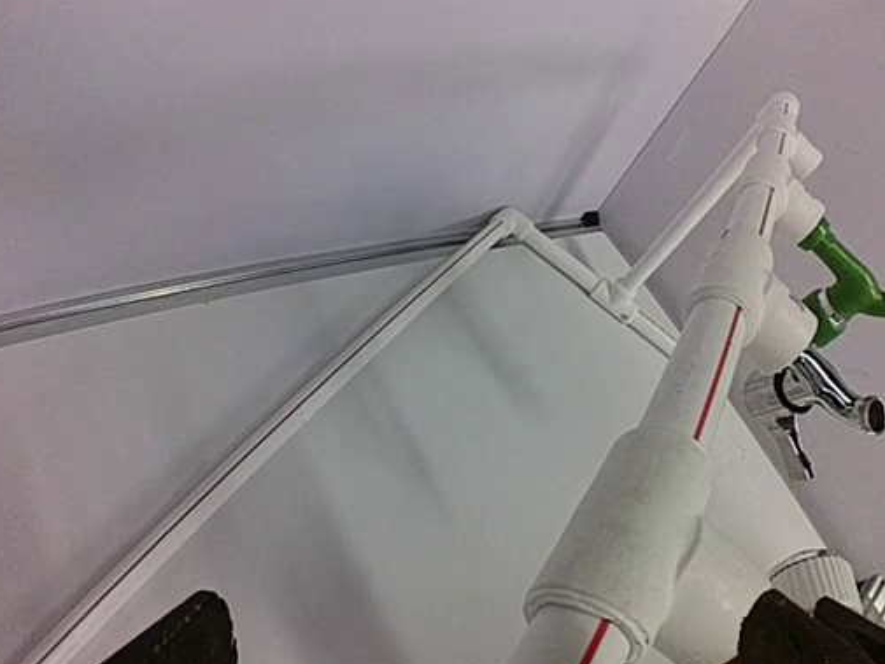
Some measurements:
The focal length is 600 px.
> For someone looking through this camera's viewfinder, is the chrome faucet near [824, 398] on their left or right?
Right.
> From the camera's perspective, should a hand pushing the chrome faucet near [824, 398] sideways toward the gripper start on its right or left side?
Right.
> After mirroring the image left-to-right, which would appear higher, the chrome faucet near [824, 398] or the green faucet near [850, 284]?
The green faucet.
